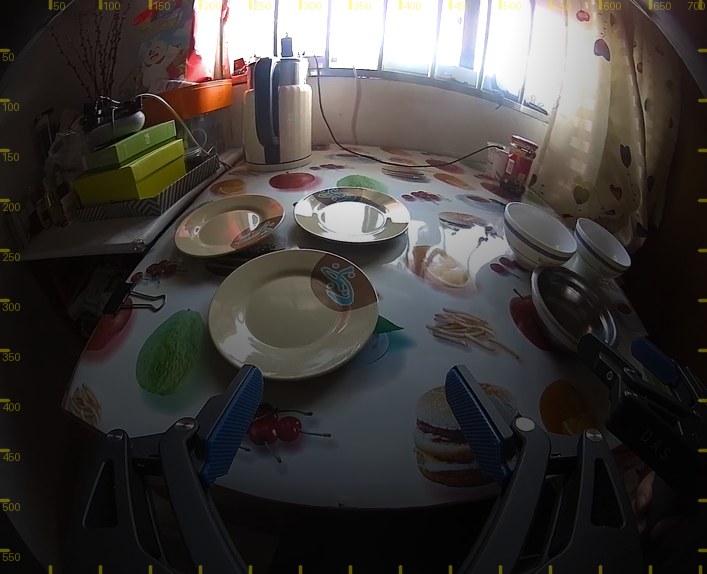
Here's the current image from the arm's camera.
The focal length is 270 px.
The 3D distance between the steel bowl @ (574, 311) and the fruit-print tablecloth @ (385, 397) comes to 10.2 in.
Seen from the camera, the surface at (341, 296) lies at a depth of 9.9 in.
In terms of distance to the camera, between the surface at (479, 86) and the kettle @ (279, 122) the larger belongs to the surface at (479, 86).
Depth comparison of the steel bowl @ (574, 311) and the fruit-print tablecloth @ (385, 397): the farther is the steel bowl.
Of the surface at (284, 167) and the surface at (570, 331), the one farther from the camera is the surface at (284, 167).
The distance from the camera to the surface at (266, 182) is 17.7 in.
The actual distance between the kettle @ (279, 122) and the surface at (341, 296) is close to 15.4 in.
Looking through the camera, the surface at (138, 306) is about 9.1 in away.
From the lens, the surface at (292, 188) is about 16.6 in away.
